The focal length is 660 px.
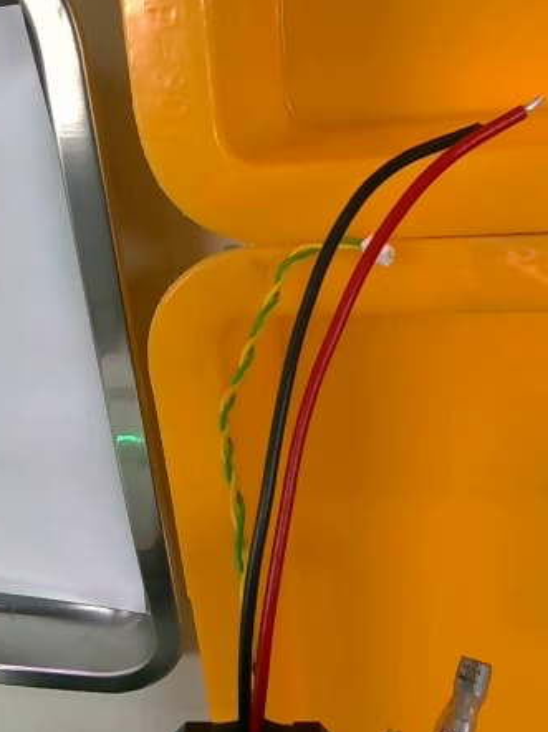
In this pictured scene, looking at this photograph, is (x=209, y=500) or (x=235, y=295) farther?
(x=209, y=500)

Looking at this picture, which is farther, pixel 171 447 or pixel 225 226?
pixel 171 447

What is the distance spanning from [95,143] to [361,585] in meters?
0.175

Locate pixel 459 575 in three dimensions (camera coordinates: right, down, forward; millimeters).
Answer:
(67, 76, 233)

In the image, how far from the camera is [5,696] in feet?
0.998

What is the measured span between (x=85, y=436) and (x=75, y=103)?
4.53 inches

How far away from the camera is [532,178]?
12.3 centimetres

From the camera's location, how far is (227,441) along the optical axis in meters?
0.154

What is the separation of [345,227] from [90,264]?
90 mm

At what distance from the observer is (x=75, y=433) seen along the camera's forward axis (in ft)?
0.770

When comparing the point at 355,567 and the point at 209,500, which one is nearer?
the point at 209,500

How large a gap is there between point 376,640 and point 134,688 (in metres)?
0.096

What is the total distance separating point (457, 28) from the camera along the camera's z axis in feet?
0.573

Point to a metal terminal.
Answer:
(454,714)

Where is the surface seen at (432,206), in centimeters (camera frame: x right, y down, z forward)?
(3.0, -3.0, 12.8)

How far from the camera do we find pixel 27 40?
186 mm

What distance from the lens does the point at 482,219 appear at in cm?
12.7

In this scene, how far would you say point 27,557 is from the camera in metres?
0.262
